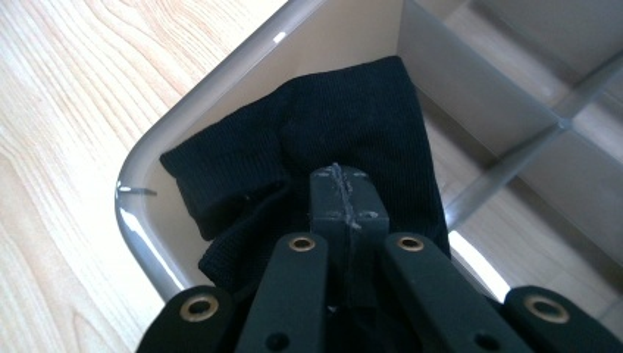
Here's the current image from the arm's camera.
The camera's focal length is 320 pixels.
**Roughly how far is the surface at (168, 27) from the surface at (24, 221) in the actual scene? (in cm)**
14.6 centimeters.

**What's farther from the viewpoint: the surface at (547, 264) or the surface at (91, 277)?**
The surface at (91, 277).

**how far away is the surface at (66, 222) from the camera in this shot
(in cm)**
18.5 centimeters.

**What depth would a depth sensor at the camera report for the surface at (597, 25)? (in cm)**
13.8 centimeters.

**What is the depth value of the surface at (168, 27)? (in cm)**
20.0 centimeters.

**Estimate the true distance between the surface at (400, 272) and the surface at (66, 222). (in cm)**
20.2 centimeters.

